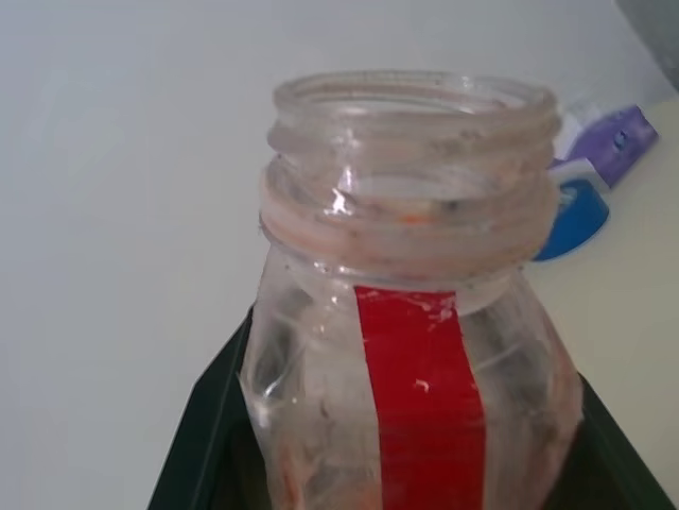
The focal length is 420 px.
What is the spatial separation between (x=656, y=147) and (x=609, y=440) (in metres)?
0.67

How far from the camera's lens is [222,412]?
0.06 m

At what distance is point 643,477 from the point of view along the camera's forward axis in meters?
0.06

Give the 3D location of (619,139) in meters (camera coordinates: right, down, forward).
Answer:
(0.379, -0.159, 0.567)

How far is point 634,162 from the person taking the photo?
57.4 centimetres

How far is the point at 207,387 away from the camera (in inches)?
2.75

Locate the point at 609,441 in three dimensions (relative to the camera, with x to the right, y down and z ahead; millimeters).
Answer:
(43, 30, 66)

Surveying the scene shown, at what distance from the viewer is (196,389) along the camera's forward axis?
7.1cm

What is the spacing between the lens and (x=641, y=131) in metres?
0.58

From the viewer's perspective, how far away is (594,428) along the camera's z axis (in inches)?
2.71

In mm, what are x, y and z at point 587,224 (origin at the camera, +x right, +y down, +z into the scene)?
(295, -38, 499)

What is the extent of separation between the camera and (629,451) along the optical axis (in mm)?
66

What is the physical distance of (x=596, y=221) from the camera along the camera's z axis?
50.5 cm
